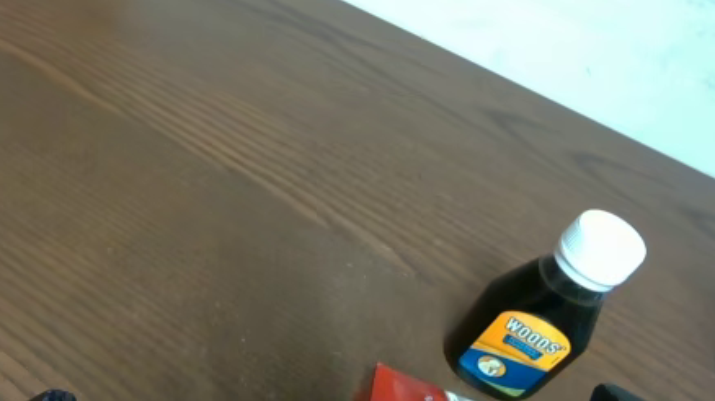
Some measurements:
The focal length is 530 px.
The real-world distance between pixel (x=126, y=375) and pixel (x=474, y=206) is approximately 27.2 centimeters.
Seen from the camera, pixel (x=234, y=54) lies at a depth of 46.1 centimeters.
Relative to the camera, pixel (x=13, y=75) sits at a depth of 35.2 centimeters.
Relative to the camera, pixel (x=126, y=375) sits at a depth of 22.7 centimeters.
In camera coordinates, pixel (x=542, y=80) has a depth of 59.6 centimeters.
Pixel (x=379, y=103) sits 47.6 centimeters from the camera.
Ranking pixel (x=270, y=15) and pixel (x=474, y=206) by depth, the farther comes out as pixel (x=270, y=15).
